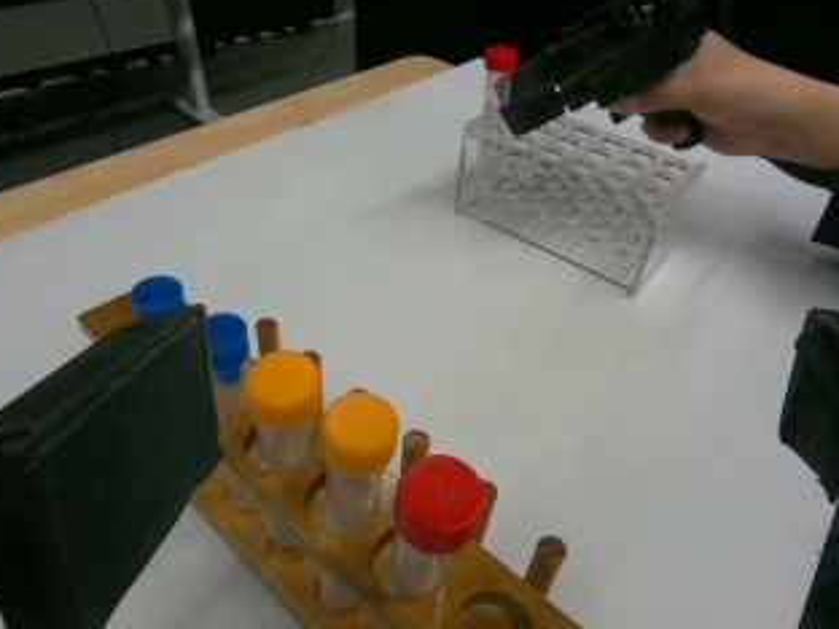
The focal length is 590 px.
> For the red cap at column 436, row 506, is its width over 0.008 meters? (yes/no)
yes
